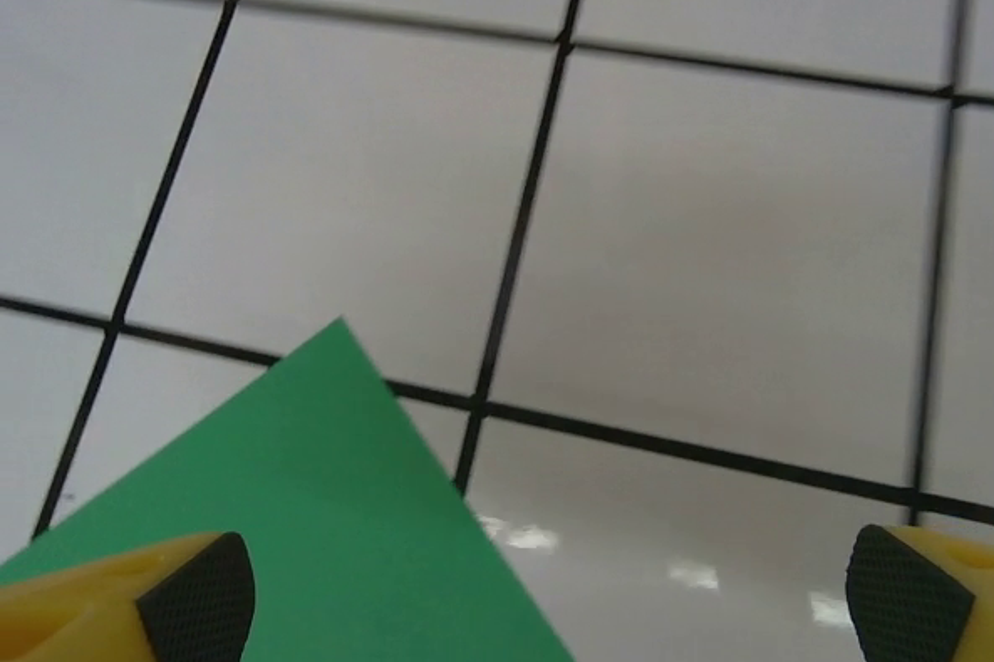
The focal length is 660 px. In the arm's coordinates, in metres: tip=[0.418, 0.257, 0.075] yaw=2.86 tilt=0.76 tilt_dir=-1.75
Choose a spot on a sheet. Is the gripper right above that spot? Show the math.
Sheet: pixel (336, 565)
Going straight down, the gripper lands at: (574, 548)
Error right in the image ≈ -0.055 m
Error up in the image ≈ -0.003 m
Image right, in the arm's axes = (cos(yaw), sin(yaw)) = (cos(2.86), sin(2.86)) = (-0.961, 0.278)
Image up, in the arm's axes = (-sin(yaw), cos(yaw)) = (-0.278, -0.961)
Move = error right × image right + error up × image up = -0.055 × (-0.961, 0.278) + (-0.003) × (-0.278, -0.961) = (0.054, -0.012) m
Target = tip + move = (0.418, 0.257) + (0.054, -0.012) = (0.472, 0.245) m
Distance to move = √(0.054² + (-0.012)²) = 0.055 m
Lined up (within 0.02 m)? 0.055 ≥ 0.02, so no
